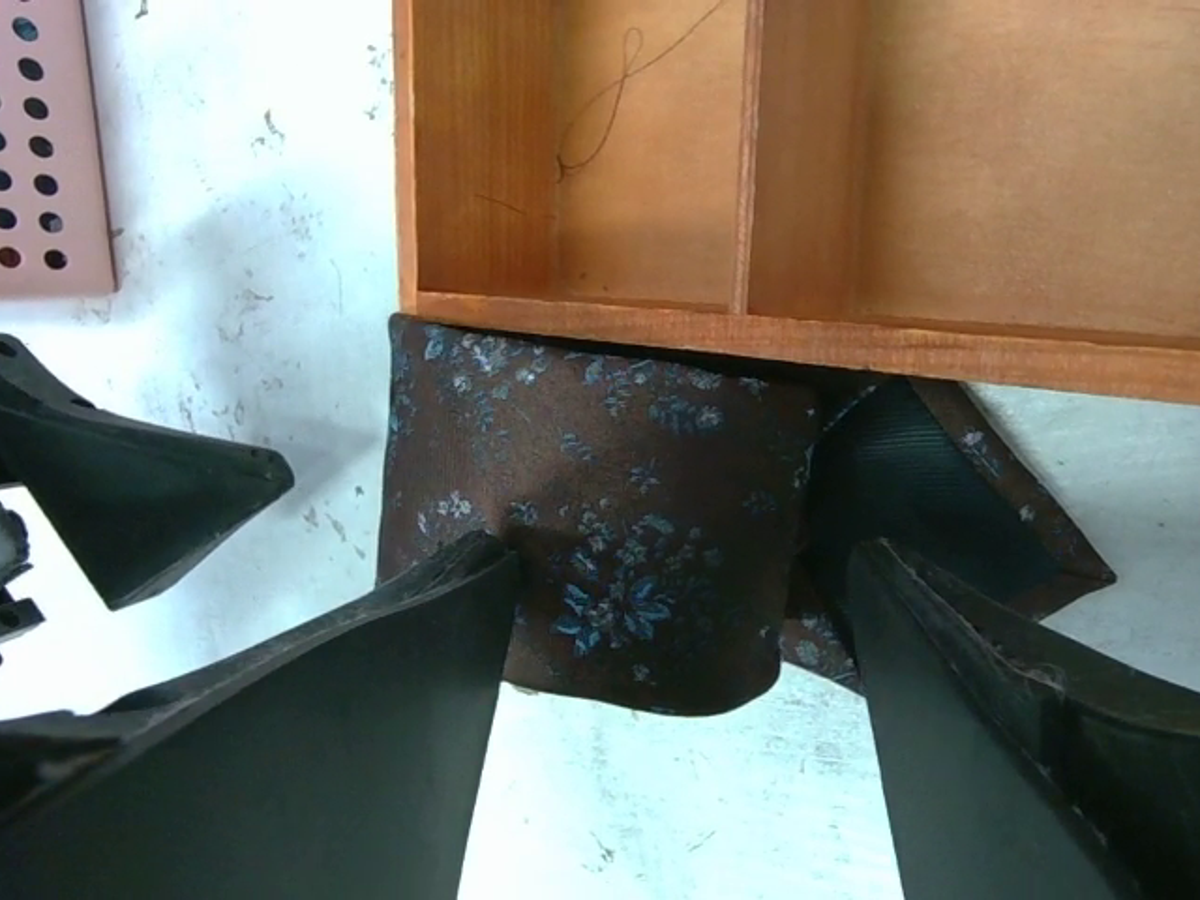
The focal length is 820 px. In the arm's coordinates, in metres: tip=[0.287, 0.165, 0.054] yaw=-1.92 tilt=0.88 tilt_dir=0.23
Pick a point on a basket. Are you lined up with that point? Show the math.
Basket: pixel (10, 239)
Spot straight below the gripper: (680, 548)
Gap right in the image ≈ -0.323 m
Gap up in the image ≈ 0.070 m
Image right, in the arm's axes = (cos(yaw), sin(yaw)) = (cos(-1.92), sin(-1.92)) = (-0.342, -0.940)
Image up, in the arm's axes = (-sin(yaw), cos(yaw)) = (0.940, -0.342)
Move = gap right × image right + gap up × image up = -0.323 × (-0.342, -0.940) + 0.070 × (0.940, -0.342) = (0.176, 0.280) m
New position = tip + move = (0.287, 0.165) + (0.176, 0.280) = (0.463, 0.445) m
Distance to move = √(0.176² + 0.280²) = 0.331 m
Lined up (within 0.02 m)? 0.331 ≥ 0.02, so no
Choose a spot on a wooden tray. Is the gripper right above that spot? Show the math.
Wooden tray: pixel (1069, 195)
Spot straight below the gripper: (680, 548)
Gap right in the image ≈ 0.054 m
Gap up in the image ≈ 0.064 m
Image right, in the arm's axes = (cos(yaw), sin(yaw)) = (cos(-1.92), sin(-1.92)) = (-0.342, -0.940)
Image up, in the arm's axes = (-sin(yaw), cos(yaw)) = (0.940, -0.342)
Move = gap right × image right + gap up × image up = 0.054 × (-0.342, -0.940) + 0.064 × (0.940, -0.342) = (0.042, -0.073) m
New position = tip + move = (0.287, 0.165) + (0.042, -0.073) = (0.329, 0.092) m
Distance to move = √(0.042² + (-0.073)²) = 0.084 m
Lined up (within 0.02 m)? 0.084 ≥ 0.02, so no
